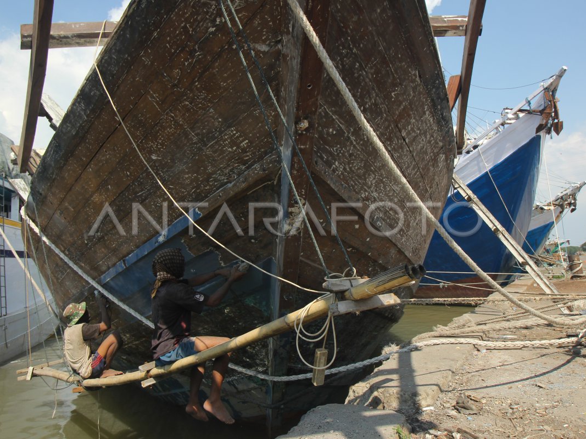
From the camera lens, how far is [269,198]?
8.38 ft

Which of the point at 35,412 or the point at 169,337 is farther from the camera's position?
the point at 35,412

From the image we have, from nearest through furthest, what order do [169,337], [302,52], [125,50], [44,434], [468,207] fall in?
[302,52]
[125,50]
[169,337]
[44,434]
[468,207]

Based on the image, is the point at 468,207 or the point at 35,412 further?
the point at 468,207

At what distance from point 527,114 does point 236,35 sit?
1151cm

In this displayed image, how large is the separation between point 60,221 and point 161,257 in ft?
5.41

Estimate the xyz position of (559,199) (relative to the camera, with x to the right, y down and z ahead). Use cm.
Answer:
(1353, -101, 1970)

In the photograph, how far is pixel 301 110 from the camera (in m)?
2.13

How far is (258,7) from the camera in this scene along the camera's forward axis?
202 centimetres

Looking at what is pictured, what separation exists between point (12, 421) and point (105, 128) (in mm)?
4055

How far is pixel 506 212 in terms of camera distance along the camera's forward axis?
37.7 feet

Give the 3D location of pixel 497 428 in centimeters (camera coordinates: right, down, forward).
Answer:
(108, 111, 206)

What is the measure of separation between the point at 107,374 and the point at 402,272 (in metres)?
2.78

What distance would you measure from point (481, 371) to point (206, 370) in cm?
223

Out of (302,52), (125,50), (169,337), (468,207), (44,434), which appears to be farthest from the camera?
(468,207)

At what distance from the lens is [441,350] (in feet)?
12.0

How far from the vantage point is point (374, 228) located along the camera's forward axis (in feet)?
9.71

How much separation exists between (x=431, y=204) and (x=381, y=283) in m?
2.44

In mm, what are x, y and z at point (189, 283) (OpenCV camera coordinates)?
(-789, 486, 2888)

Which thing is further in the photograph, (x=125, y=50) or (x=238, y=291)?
(x=238, y=291)

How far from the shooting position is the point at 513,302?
2606 millimetres

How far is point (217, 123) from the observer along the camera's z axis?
2.43 meters

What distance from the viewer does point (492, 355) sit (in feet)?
11.6
